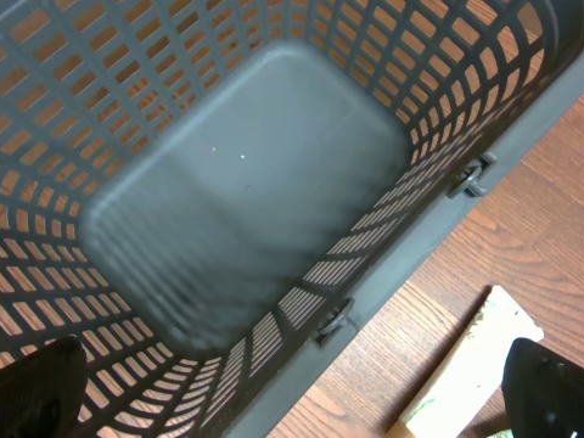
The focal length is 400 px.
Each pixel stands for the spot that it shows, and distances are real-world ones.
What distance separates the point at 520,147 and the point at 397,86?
263 millimetres

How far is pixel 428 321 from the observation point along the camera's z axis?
0.46 metres

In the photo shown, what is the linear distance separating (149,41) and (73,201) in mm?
193

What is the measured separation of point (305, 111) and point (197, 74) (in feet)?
0.42

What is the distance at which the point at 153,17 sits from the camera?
11.80 inches

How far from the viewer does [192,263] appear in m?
0.43

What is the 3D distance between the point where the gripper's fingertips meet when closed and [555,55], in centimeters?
22.7

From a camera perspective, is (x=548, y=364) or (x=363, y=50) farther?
(x=363, y=50)

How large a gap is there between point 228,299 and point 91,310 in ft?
0.44

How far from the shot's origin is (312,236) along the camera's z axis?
17.12 inches

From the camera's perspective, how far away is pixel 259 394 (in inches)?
5.89

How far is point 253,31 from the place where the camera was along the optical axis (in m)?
0.42

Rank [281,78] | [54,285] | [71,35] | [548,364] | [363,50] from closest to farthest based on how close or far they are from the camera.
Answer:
1. [548,364]
2. [71,35]
3. [54,285]
4. [363,50]
5. [281,78]

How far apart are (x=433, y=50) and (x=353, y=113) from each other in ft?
0.47

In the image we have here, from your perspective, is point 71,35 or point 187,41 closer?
point 71,35

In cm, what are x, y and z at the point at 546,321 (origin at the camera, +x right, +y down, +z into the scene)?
(29.6, 11.9, 45.7)

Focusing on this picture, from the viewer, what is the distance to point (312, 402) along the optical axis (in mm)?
437

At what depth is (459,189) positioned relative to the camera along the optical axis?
0.535ft

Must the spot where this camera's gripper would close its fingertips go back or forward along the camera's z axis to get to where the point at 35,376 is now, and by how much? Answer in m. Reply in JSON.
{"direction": "back", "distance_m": 0.021}

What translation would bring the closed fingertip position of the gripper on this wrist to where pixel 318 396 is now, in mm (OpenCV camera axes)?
(31, 163, 343)

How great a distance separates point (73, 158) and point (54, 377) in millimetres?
329

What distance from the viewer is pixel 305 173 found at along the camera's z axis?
44.8 centimetres

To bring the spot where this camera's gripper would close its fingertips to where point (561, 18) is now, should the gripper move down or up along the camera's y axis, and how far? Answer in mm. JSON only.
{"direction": "up", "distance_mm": 140}

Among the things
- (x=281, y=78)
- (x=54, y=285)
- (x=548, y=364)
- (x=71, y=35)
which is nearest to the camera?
(x=548, y=364)

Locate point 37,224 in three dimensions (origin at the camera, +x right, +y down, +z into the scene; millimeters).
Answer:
(-235, 5, 360)

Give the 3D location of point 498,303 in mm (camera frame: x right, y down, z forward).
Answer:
(233, 96, 446)

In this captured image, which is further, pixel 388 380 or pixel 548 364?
pixel 388 380
